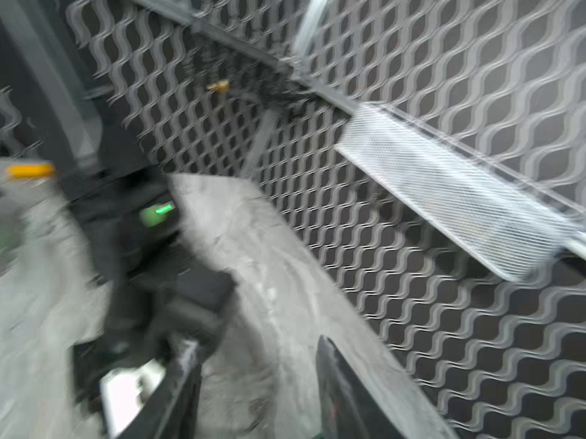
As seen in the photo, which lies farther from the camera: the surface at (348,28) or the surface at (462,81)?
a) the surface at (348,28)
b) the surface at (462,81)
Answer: a
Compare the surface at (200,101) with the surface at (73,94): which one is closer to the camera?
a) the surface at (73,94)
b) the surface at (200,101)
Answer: a
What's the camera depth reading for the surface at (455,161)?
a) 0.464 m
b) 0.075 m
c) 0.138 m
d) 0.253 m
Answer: a
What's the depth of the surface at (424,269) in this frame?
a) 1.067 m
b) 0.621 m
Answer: b
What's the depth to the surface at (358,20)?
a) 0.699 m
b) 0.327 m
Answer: a
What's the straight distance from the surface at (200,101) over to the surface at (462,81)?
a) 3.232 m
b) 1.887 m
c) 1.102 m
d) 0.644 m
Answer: d
